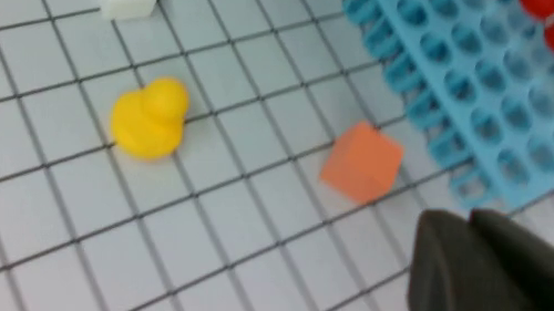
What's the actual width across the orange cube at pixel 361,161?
1.8 inches
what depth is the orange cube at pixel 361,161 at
16.9 inches
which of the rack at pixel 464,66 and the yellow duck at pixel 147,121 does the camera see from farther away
the rack
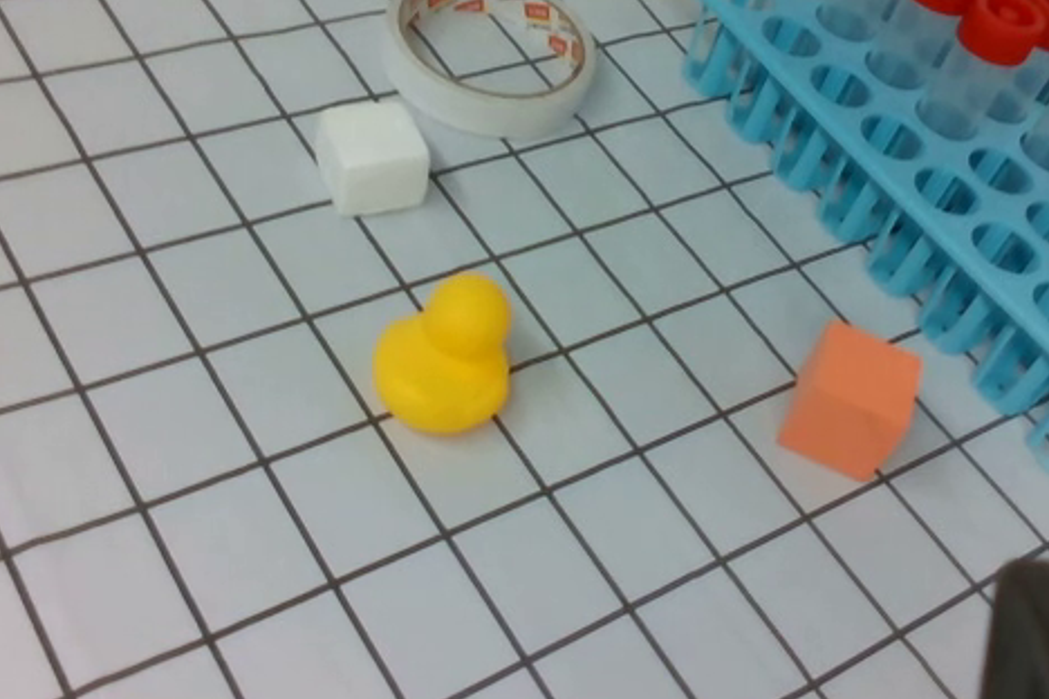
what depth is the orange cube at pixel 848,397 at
18.2 inches
